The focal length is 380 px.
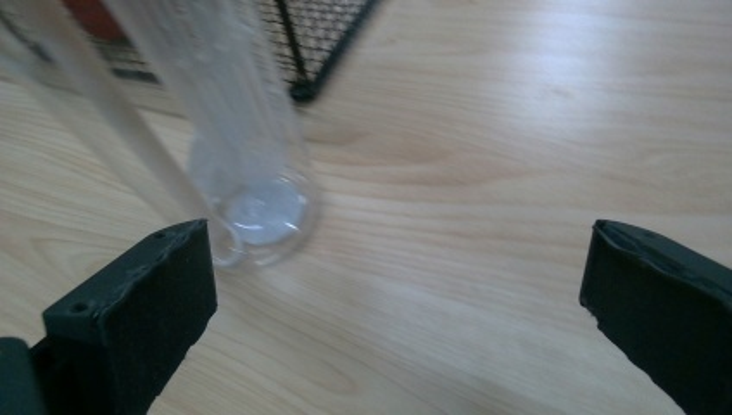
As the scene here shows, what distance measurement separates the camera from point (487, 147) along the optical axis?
0.681 ft

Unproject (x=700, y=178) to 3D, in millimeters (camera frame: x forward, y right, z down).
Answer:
(179, 161, -14)

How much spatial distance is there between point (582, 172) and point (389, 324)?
125 mm

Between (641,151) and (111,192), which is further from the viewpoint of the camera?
(111,192)

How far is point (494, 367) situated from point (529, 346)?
1.6 centimetres

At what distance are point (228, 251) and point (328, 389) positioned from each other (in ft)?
0.271

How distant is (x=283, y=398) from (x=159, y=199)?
0.136 m

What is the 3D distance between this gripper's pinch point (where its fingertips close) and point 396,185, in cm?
9.1

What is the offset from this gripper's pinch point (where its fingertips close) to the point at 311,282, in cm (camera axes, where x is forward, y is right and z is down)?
(6.3, -3.4, 2.9)

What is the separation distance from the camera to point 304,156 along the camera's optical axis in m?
0.221

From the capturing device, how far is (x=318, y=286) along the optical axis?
174mm

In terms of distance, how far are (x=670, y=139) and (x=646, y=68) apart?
0.060 m

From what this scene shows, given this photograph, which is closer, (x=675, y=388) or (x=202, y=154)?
(x=675, y=388)

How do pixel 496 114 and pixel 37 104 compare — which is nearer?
pixel 496 114

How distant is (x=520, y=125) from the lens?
0.214 metres

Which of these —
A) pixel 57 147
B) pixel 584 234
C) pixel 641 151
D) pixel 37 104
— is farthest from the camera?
pixel 37 104

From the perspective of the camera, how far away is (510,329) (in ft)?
0.498

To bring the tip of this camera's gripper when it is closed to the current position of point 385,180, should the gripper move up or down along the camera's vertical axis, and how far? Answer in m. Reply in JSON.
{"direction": "up", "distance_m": 0.021}

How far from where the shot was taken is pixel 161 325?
0.213ft

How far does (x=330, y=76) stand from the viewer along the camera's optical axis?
0.264m

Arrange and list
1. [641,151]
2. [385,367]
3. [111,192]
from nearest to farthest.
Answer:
[385,367], [641,151], [111,192]

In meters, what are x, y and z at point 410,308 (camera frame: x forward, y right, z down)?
(0.162, 0.019, 0.044)

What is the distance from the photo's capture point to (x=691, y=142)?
19.2 centimetres

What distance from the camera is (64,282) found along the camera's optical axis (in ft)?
0.643

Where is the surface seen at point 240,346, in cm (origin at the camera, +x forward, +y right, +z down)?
(16.3, -5.4, 6.1)

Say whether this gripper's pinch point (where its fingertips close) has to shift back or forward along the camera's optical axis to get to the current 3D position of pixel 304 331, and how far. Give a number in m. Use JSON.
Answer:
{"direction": "forward", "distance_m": 0.051}

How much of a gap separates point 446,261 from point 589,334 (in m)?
0.062
